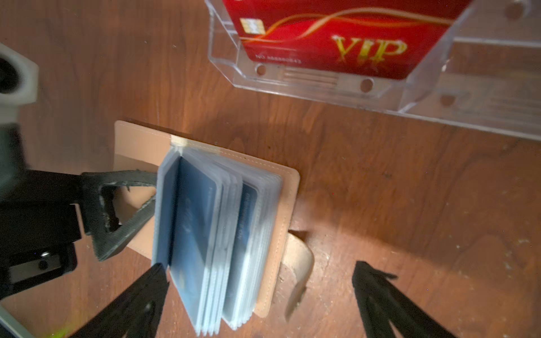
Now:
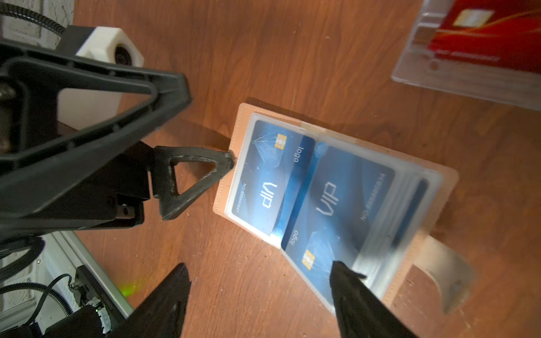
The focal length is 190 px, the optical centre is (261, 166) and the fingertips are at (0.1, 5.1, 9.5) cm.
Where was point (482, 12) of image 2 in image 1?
[254, 20]
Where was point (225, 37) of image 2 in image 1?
[84, 50]
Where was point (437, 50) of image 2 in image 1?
[255, 55]
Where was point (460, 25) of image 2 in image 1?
[250, 32]
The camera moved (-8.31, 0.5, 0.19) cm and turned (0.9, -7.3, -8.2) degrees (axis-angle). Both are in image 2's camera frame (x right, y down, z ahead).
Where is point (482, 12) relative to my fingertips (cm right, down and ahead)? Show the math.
In image 1: (254, 20)
Lens distortion: small
Corrected for the turn = (254, 20) rotated by (-0.9, 7.3, 8.2) degrees = (299, 25)
Disparity in x = 299 - 482 = -183 px
Pixels from centre = 299 - 261 = 38 px
Depth = (focal length × move right - pixels from centre × move ahead) / disparity = (190 × (-8.31) - 38 × 0.19) / (-183) = (-1578.9 - 7.22) / (-183) = -1586.12 / (-183) = 8.7 cm
Right of the camera ≈ 10.2 cm
Down from the camera ≈ -6.5 cm
Offset = (right, down, depth) - fingertips = (10.2, -6.5, 8.7) - (0.1, 5.1, 9.5) = (10.1, -11.6, -0.8) cm
Between the fingers? no
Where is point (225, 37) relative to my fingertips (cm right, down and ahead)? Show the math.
In image 1: (84, 50)
Lens distortion: small
Corrected for the turn = (84, 50) rotated by (-0.9, 7.3, 8.2) degrees = (141, 45)
Disparity in x = 141 - 225 = -84 px
Pixels from centre = 141 - 261 = -120 px
Depth = (focal length × move right - pixels from centre × move ahead) / disparity = (190 × (-8.31) - (-120) × 0.19) / (-84) = (-1578.9 - (-22.8)) / (-84) = -1556.1 / (-84) = 18.5 cm
Right of the camera ≈ -3.5 cm
Down from the camera ≈ -11.6 cm
Offset = (right, down, depth) - fingertips = (-3.5, -11.6, 18.5) - (0.1, 5.1, 9.5) = (-3.6, -16.7, 9.0) cm
Between the fingers? no
